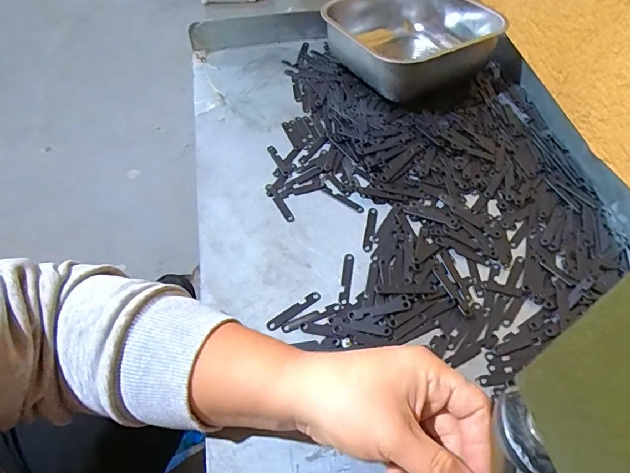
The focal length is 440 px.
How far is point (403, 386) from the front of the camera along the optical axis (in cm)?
24.6

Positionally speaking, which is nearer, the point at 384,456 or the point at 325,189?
the point at 384,456

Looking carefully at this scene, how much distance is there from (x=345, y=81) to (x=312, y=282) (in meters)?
0.288

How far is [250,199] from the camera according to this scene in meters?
0.446

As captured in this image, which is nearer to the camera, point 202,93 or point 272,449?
point 272,449

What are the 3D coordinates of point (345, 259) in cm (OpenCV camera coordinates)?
(2.7, 2.1, 39.6)

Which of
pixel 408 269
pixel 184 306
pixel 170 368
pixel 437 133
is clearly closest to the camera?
pixel 170 368

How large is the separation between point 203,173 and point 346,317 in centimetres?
22.0

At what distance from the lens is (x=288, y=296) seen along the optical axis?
1.231 feet

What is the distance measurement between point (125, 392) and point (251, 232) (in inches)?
7.22

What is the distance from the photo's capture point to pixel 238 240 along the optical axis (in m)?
0.413

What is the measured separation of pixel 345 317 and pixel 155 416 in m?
0.158

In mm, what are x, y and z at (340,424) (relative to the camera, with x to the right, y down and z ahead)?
(14, 102, 240)

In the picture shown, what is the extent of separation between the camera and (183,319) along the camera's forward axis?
292 mm

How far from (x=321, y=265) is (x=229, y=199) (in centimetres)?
12.1

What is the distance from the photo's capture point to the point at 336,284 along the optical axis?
382mm

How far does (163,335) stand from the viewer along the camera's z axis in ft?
0.928

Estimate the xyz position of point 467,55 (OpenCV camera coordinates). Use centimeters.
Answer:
(16.2, -19.3, 46.9)

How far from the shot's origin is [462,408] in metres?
0.253

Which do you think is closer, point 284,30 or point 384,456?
point 384,456

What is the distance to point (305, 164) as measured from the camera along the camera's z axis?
1.547ft

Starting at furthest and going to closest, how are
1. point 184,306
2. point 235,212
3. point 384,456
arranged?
1. point 235,212
2. point 184,306
3. point 384,456

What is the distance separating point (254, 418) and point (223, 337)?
54mm
